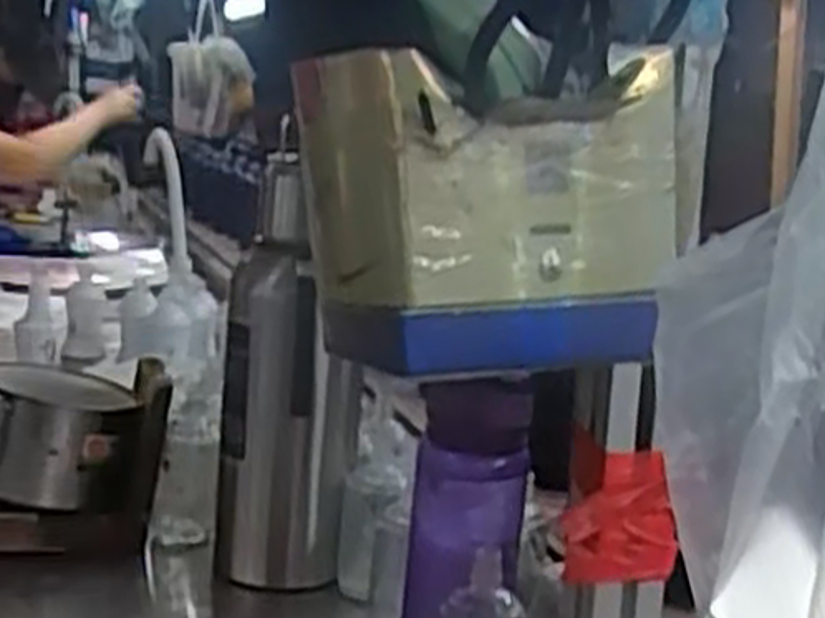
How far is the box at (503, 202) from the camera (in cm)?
59.7
